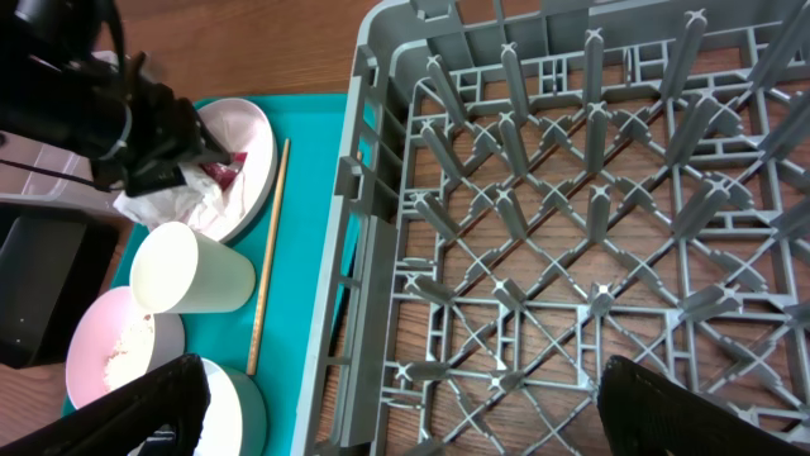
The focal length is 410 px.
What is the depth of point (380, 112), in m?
0.33
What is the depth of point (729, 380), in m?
0.23
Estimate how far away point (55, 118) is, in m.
0.29
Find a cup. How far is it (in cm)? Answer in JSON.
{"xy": [193, 278], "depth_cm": 32.4}
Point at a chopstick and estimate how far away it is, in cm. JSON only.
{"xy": [285, 156], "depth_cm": 43.9}
